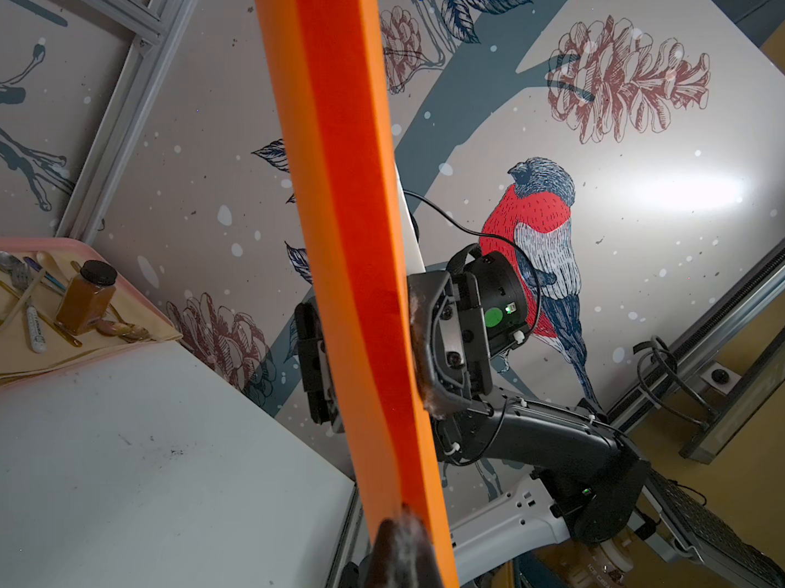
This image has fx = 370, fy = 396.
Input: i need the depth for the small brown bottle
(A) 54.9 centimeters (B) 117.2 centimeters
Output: A
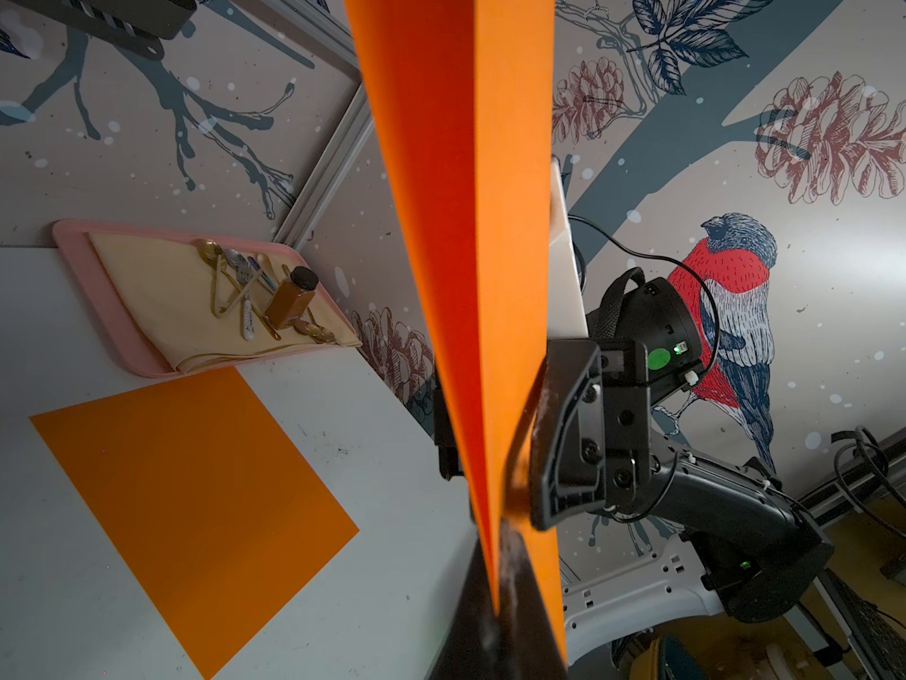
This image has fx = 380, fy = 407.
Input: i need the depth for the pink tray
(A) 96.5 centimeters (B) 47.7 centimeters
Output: B
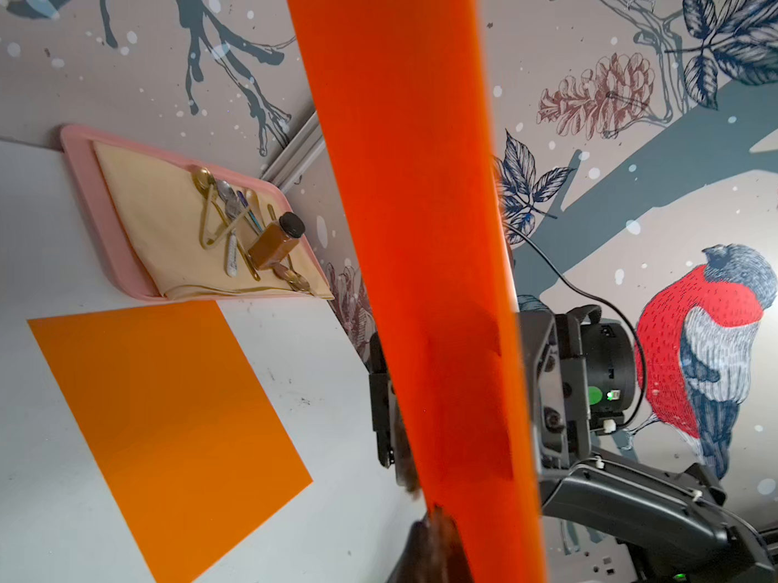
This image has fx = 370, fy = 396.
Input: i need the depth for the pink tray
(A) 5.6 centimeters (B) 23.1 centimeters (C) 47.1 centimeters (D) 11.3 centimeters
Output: C
